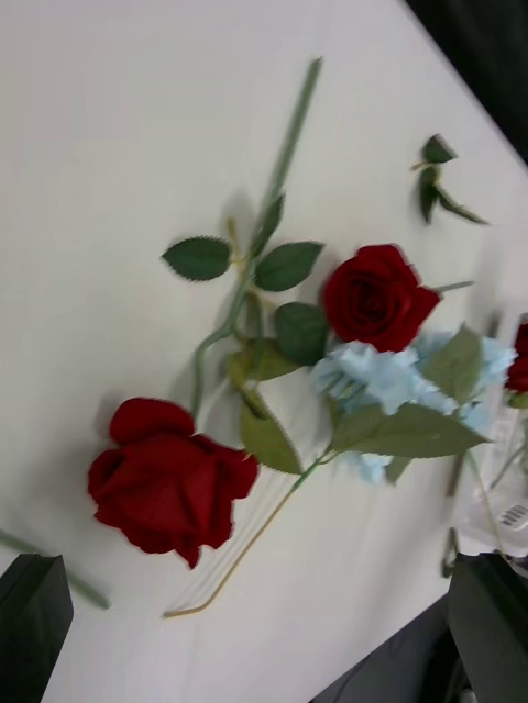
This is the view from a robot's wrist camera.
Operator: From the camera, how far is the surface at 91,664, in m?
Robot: 0.286 m
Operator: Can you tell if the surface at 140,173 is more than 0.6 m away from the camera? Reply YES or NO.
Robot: NO
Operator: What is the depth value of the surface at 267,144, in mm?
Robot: 290 mm
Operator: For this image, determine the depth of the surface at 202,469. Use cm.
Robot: 23.6 cm
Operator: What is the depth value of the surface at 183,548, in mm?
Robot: 233 mm
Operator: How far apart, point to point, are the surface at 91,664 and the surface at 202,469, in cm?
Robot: 17.4 cm
